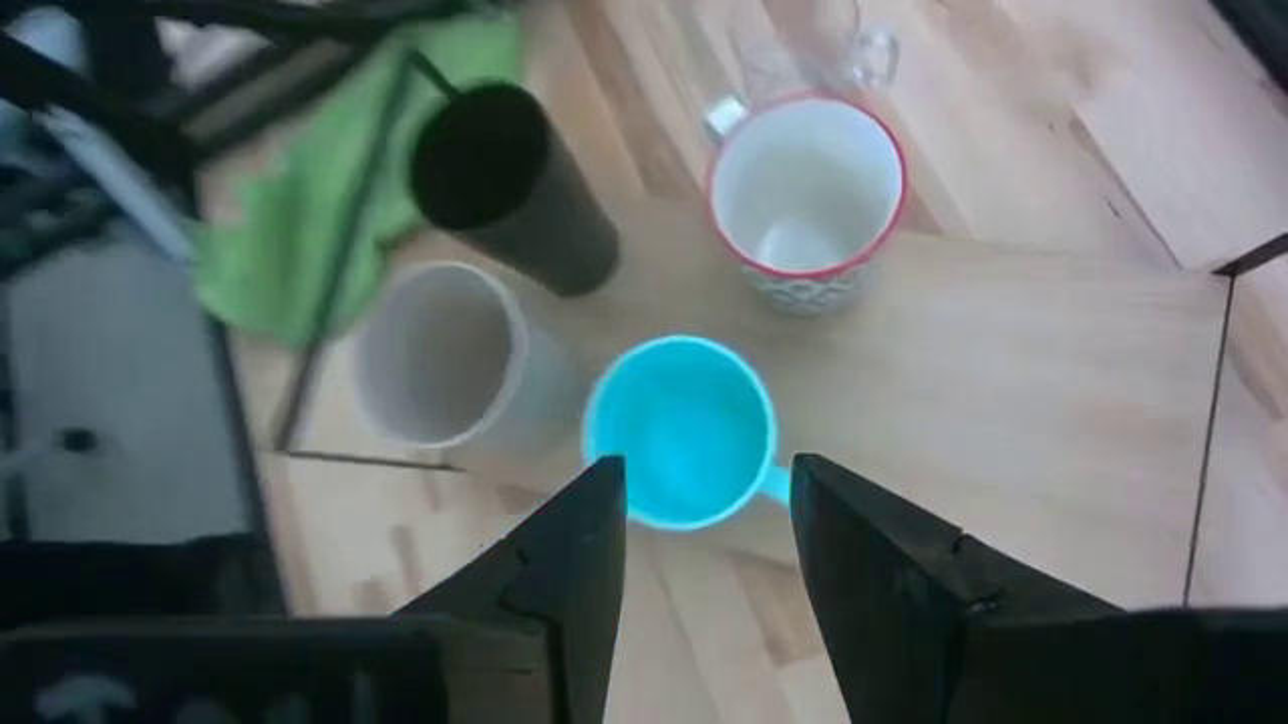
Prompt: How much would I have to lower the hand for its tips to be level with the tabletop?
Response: I'd estimate 10.5 inches.

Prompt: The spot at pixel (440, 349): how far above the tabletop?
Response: It's 3.1 inches up.

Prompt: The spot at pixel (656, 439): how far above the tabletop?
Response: Its height is 0.6 inches.

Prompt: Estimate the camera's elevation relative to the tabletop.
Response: It's 14.8 inches up.

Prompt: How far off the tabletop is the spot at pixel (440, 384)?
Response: It's 2.9 inches up.

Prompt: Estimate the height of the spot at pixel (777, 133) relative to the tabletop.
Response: It's 3.6 inches up.

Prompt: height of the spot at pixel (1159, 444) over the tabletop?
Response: Its height is 0.0 inches.

